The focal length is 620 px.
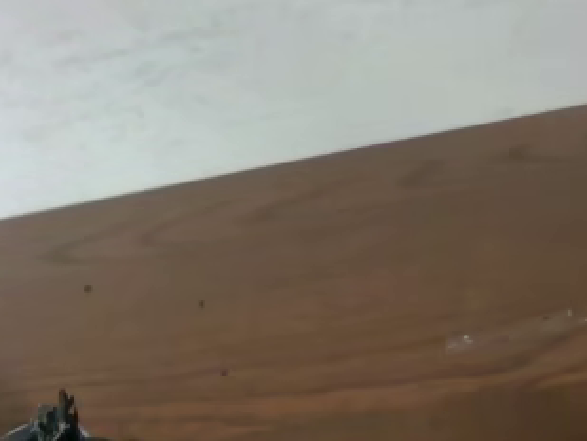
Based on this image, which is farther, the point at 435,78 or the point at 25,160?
the point at 25,160

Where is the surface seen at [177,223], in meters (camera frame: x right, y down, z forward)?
(-0.103, 0.003, 0.583)

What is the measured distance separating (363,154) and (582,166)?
209 millimetres

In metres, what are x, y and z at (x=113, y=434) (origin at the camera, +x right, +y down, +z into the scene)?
(-0.102, 0.123, 0.366)

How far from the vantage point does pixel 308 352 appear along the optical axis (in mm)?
377

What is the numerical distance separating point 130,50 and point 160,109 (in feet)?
0.191

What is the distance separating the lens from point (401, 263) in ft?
1.403

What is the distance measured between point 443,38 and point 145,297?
34.1 centimetres

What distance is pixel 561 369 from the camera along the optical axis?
0.303 metres

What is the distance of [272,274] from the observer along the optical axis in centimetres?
46.4

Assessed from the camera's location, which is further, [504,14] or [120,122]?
[120,122]

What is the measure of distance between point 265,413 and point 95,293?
22.6 cm

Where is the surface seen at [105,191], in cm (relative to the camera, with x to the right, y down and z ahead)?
(-18.8, -2.9, 66.3)

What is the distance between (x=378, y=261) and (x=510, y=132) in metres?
0.216

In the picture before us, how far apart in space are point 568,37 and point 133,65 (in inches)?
15.77

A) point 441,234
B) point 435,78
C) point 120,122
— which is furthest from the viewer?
point 120,122

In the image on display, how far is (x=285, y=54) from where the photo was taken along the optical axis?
0.576m

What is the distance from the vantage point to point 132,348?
0.434 m

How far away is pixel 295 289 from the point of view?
43.8 cm

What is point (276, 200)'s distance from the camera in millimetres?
566

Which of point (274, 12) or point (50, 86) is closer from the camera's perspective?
point (274, 12)

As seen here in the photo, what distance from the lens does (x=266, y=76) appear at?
0.588 m

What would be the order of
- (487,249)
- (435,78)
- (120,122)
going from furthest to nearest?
(120,122)
(435,78)
(487,249)
